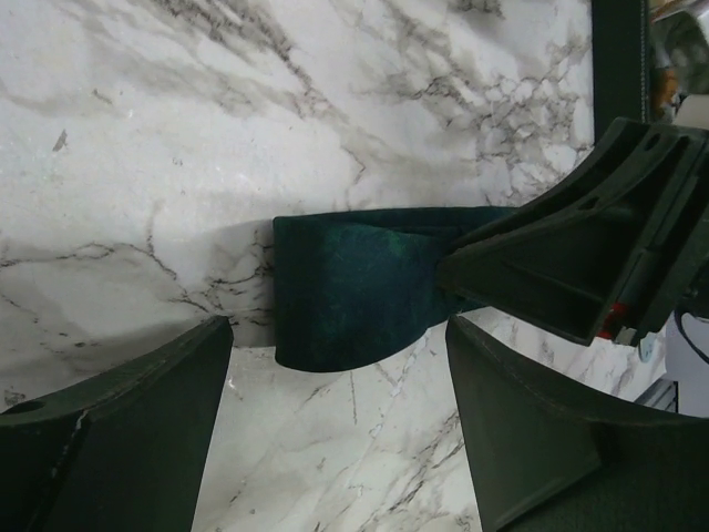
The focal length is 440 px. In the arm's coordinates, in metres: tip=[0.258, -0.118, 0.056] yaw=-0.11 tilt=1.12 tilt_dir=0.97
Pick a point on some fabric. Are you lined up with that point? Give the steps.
Fabric: at (358, 296)
Going straight down, the gripper lands at: (289, 322)
Error right in the picture ≈ 0.026 m
Error up in the picture ≈ 0.010 m
Picture right, in the arm's axes = (cos(yaw), sin(yaw)) = (cos(-0.11), sin(-0.11)) = (0.994, -0.110)
Picture up, in the arm's axes = (-sin(yaw), cos(yaw)) = (0.110, 0.994)
Move = error right · picture right + error up · picture up = 0.026 · (0.994, -0.110) + 0.010 · (0.110, 0.994) = (0.027, 0.007) m
Goal = tip + move = (0.258, -0.118) + (0.027, 0.007) = (0.285, -0.111) m
Distance to move = √(0.027² + 0.007²) = 0.028 m
Lined up (within 0.02 m)? 0.028 ≥ 0.02, so no
